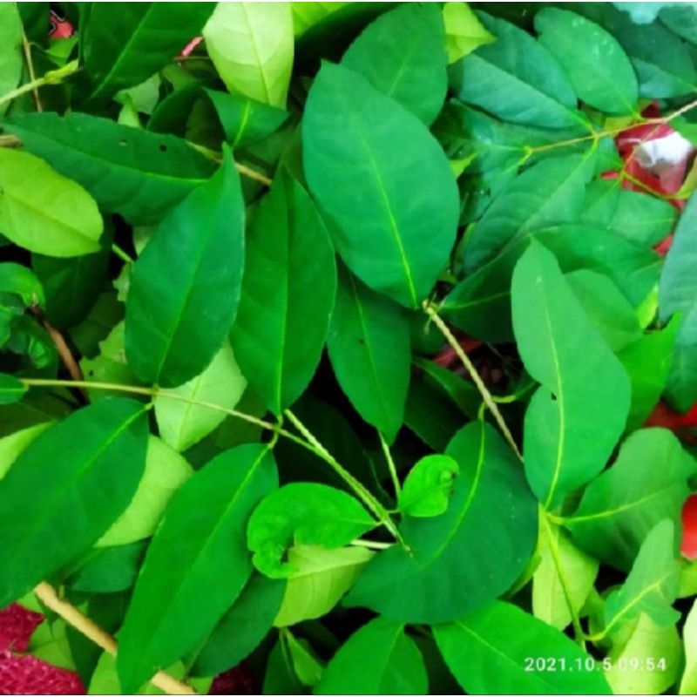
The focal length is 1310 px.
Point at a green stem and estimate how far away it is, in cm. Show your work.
Position in the image: (474, 376)
Edges: (425, 303), (521, 460)
Size in the image = √((521 − 425)² + (460 − 303)²) = 184 px
Physical size ≈ 7.1 cm
Depth = focal length × physical size ÷ size in the image = 1310 × 7.1 ÷ 184 = 50.5 cm
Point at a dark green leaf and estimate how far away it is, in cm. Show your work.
Position in the image: (379, 186)
Edges: (327, 64), (424, 295)
Size in the image = √((424 − 327)² + (295 − 64)²) = 251 px
Physical size ≈ 9.0 cm
Depth = focal length × physical size ÷ size in the image = 1310 × 9.0 ÷ 251 = 47.0 cm
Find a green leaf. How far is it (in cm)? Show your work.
Position in the image: (564, 381)
Edges: (540, 245), (579, 485)
Size in the image = √((579 − 540)² + (485 − 245)²) = 243 px
Physical size ≈ 8.6 cm
Depth = focal length × physical size ÷ size in the image = 1310 × 8.6 ÷ 243 = 46.4 cm
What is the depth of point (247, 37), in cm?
48.6
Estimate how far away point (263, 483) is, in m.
0.469
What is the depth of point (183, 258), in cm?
44.8
